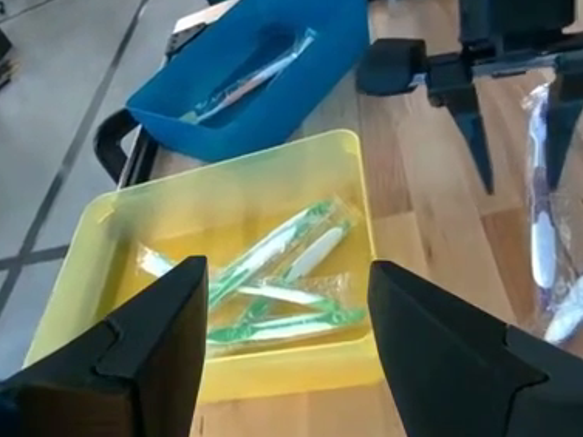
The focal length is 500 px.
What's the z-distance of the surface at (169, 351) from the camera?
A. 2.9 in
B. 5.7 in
A

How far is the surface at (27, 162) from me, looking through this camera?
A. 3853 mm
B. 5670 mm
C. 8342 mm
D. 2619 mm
D

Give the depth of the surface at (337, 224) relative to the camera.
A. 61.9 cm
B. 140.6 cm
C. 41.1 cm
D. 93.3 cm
C

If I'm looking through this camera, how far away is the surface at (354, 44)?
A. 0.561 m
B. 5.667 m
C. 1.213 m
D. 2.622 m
A

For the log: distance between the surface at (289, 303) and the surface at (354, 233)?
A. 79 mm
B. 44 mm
A

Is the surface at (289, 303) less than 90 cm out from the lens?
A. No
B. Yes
B

